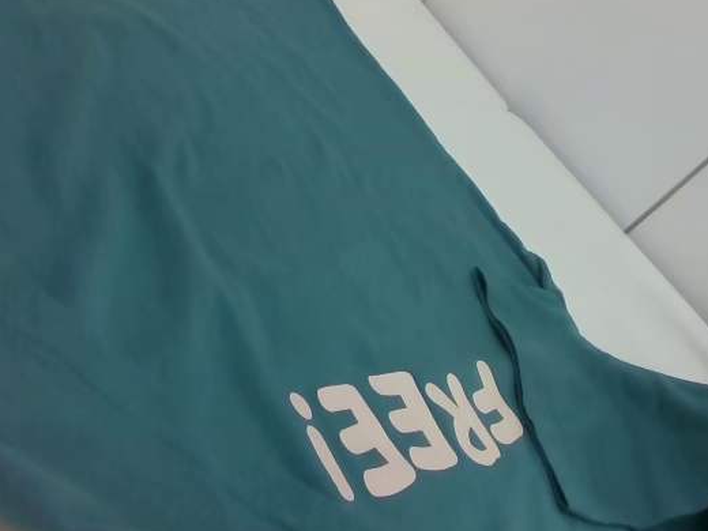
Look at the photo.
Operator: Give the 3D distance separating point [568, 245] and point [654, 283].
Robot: Approximately 15.4 cm.
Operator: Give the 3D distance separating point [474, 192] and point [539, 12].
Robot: Approximately 41.2 cm.
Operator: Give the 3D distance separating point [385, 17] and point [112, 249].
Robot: Approximately 62.3 cm.
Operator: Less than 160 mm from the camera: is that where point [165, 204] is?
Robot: No.
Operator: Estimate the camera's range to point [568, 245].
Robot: Approximately 75.8 cm.
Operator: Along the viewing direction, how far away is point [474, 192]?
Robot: Approximately 66.6 cm.
